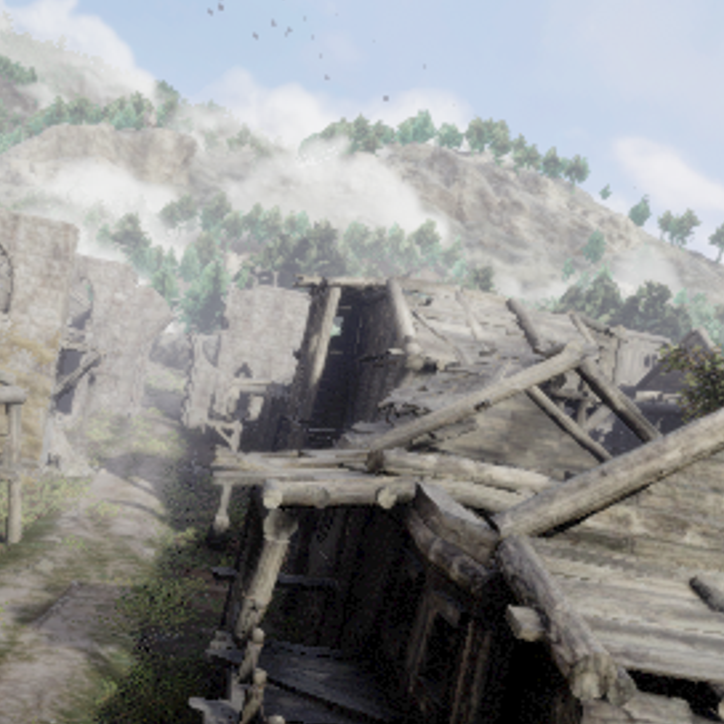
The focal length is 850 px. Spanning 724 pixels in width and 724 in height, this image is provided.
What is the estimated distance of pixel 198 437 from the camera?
57.7 meters

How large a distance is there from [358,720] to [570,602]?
4387 millimetres

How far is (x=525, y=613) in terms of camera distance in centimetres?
811

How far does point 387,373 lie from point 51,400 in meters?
16.3

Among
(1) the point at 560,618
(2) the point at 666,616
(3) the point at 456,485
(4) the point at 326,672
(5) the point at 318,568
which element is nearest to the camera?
(1) the point at 560,618

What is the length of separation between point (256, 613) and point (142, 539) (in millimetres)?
17658

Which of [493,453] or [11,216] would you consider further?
[11,216]

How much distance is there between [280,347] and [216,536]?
3235cm

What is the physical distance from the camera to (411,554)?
13184 mm

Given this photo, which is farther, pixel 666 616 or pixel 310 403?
pixel 310 403

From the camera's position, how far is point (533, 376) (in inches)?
763

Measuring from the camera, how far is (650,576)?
31.8 feet

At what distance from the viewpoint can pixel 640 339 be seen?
174 feet

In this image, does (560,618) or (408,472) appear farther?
(408,472)

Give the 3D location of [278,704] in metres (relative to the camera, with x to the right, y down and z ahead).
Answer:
(-1.18, 4.77, 11.26)

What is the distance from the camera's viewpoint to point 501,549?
9.47m

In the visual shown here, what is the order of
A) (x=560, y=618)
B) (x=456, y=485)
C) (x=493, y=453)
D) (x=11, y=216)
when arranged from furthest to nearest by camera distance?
(x=11, y=216) → (x=493, y=453) → (x=456, y=485) → (x=560, y=618)

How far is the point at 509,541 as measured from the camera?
9.46m

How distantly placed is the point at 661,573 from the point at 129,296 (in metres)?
54.6

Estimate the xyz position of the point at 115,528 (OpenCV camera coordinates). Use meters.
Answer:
(-9.22, 6.31, 30.58)

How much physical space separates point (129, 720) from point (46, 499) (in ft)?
67.8

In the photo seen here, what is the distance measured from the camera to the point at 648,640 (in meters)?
8.12

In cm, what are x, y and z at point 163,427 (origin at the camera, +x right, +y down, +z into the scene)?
(-1391, 481, 5808)
